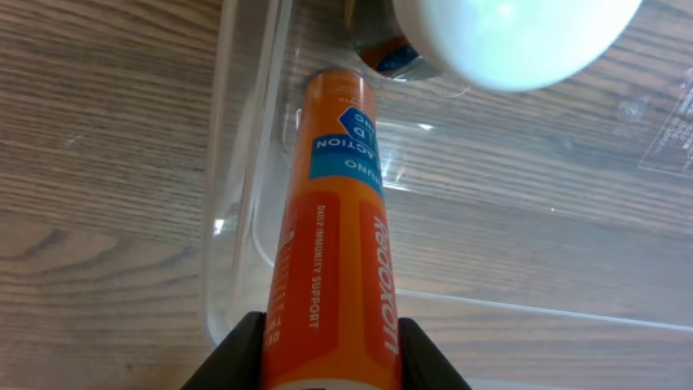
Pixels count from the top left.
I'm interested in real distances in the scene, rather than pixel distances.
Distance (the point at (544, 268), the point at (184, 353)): 20.5 cm
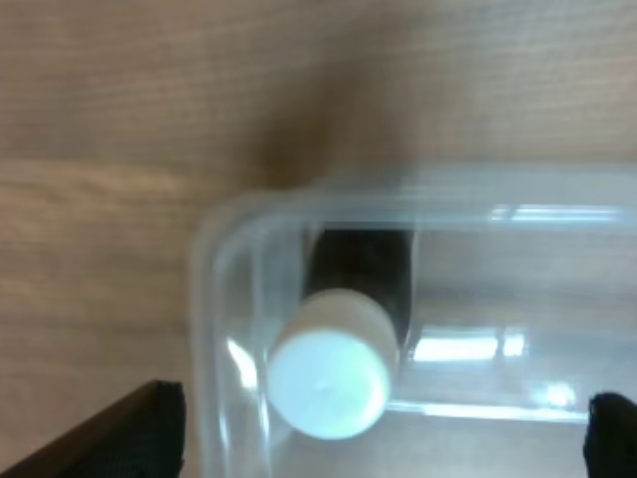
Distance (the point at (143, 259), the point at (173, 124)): 6.2 cm
